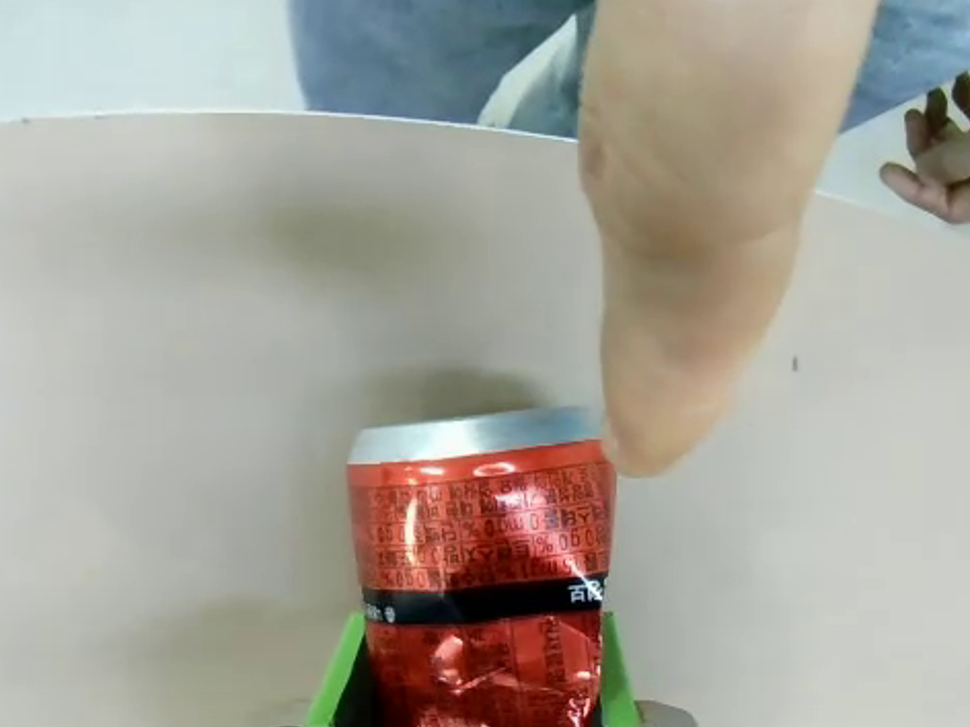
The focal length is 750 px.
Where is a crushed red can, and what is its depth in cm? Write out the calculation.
Pixel: (481, 514)
Edges: (377, 676), (598, 657)
Apparent span = √((598 - 377)² + (676 - 657)²) = 222 px
Physical span ≈ 3.8 cm
Distance from the camera = focal length × physical span / apparent span = 750 × 3.8 / 222 = 12.8 cm
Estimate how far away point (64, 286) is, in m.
0.147
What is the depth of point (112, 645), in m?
0.158
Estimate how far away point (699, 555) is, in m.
0.171
